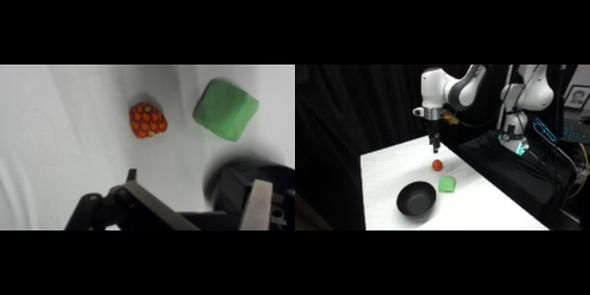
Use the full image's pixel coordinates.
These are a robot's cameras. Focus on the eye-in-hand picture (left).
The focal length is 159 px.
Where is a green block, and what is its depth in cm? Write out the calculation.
Position in the image: (226, 109)
Edges: (202, 95), (247, 123)
Size in the image = sqrt((247 - 202)^2 + (123 - 95)^2) = 53 px
Physical size: about 9.4 cm
Distance = focal length * physical size / size in the image = 159 * 9.4 / 53 = 28.2 cm
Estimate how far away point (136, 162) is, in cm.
33.9
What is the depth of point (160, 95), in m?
0.29
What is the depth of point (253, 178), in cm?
34.6
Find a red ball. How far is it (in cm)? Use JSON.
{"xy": [148, 120], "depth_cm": 25.6}
